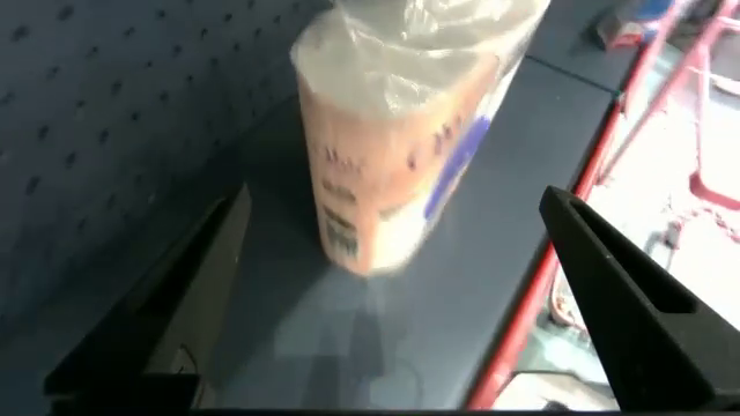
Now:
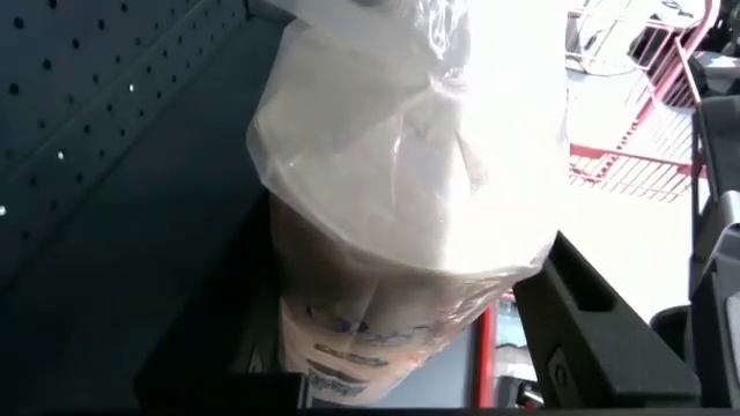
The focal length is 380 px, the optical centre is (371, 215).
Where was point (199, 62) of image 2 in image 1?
hidden
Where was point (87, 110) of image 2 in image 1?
[272, 66]
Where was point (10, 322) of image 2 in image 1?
[198, 197]
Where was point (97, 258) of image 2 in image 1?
[253, 171]
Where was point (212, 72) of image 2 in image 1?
hidden
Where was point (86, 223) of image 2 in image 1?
[251, 146]
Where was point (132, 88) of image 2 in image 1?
hidden
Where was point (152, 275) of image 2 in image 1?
[284, 193]
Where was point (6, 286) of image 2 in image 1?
[199, 174]
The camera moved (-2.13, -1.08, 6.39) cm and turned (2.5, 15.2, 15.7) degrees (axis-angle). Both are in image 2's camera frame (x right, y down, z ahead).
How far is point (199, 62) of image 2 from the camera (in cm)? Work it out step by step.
Match in image 1: hidden, so can't triangulate
Depth by eye ≈ 35.7 cm
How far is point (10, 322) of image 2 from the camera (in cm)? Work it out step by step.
Match in image 1: (198, 197)
Lens distortion: small
Without the rotation = (198, 197) rotated by (-2.5, -15.2, -15.7) degrees = (61, 283)
Parallax in x = 61 - 10 = 51 px
Pixels from centre = 61 - 371 = -310 px
Depth = (focal length × move right - pixels from centre × move ahead) / parallax = (380 × (-2.13) - (-310) × 6.39) / 51 = (-809.4 - (-1980.9)) / 51 = 1171.5 / 51 = 23.0 cm
